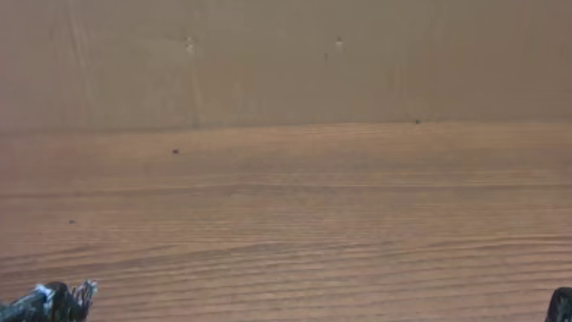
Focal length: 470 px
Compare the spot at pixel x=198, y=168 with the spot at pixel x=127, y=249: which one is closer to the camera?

The spot at pixel x=127, y=249.

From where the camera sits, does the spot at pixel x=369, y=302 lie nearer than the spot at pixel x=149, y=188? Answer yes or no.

Yes.

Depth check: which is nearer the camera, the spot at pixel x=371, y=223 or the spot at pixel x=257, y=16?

The spot at pixel x=371, y=223.

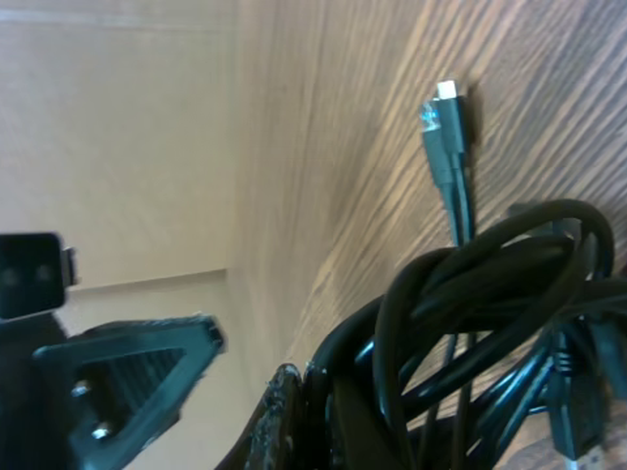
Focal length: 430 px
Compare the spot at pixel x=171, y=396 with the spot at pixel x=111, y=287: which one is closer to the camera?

The spot at pixel x=171, y=396.

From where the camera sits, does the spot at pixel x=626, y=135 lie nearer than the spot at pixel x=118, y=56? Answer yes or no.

Yes.

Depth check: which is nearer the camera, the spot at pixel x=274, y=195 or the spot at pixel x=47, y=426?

The spot at pixel x=47, y=426.

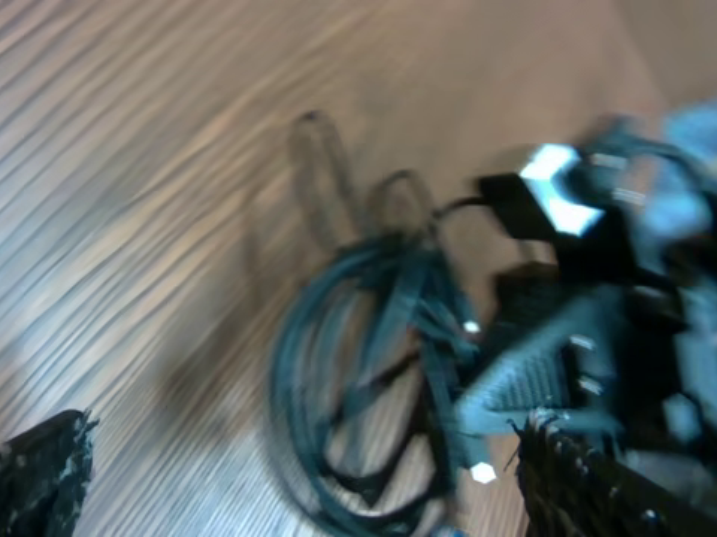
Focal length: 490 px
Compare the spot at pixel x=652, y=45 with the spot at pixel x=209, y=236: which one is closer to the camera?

The spot at pixel x=209, y=236.

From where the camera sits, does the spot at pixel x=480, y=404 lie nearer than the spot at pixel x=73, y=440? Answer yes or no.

No.

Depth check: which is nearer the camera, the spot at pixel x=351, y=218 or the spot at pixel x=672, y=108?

The spot at pixel x=351, y=218.

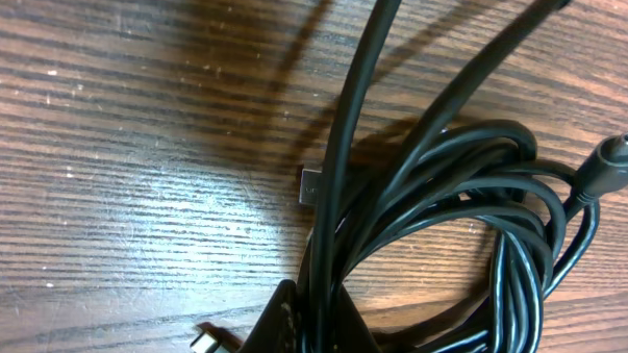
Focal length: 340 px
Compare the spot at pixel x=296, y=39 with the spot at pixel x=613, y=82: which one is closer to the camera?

The spot at pixel x=296, y=39.

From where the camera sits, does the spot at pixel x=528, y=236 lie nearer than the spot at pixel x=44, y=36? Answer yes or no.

No.

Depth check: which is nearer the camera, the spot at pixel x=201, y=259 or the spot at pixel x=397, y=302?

The spot at pixel x=201, y=259.

